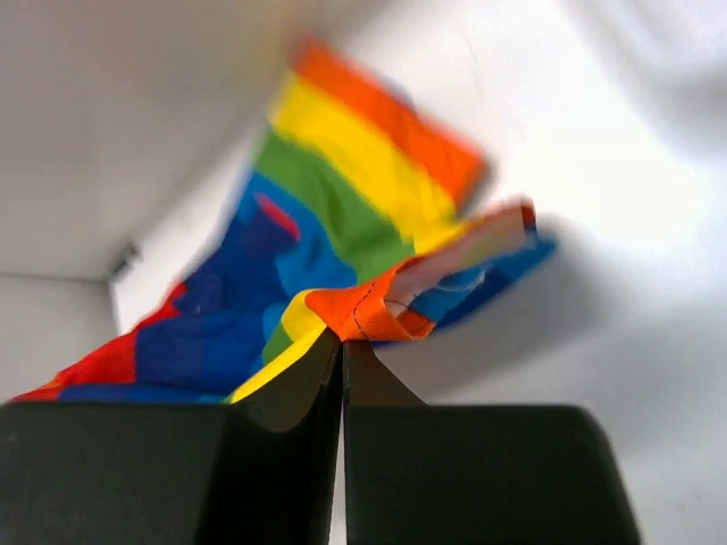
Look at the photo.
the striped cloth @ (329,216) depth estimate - 48.8 centimeters
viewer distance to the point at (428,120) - 46.0 centimeters
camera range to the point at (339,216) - 48.3 centimeters
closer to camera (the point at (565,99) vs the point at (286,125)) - The point at (565,99)
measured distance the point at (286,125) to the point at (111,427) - 57.0 centimeters
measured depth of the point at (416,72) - 48.4 centimeters
